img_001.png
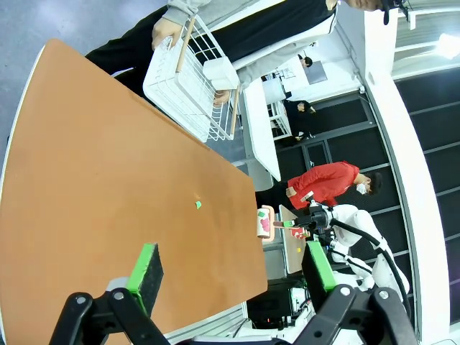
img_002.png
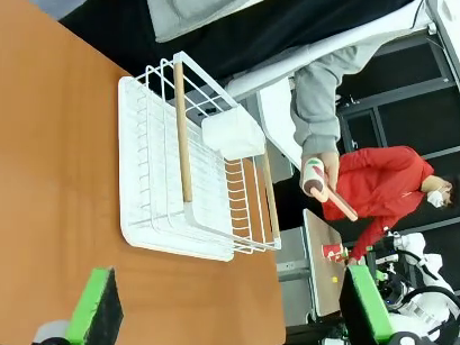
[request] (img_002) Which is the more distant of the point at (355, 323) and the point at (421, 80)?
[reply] The point at (421, 80)
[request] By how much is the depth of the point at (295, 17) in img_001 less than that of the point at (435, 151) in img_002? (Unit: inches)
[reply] 86.8 in
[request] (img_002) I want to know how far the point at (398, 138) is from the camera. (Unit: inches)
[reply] 121.9 in
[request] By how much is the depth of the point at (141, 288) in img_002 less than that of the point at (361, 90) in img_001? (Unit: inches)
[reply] 99.8 in
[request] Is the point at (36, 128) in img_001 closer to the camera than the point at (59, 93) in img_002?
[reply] Yep
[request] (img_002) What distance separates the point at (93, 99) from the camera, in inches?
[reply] 24.7 in
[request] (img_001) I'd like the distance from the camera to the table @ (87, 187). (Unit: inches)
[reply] 17.0 in
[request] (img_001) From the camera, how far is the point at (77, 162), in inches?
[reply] 16.6 in
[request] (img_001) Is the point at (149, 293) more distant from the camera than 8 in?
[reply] Nope
